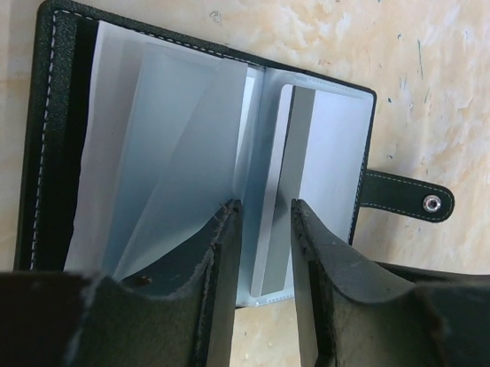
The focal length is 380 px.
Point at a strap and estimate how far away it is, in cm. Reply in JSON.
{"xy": [417, 199], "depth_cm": 20.2}
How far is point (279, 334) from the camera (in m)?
0.19
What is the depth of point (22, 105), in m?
0.10
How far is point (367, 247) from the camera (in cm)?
23.1
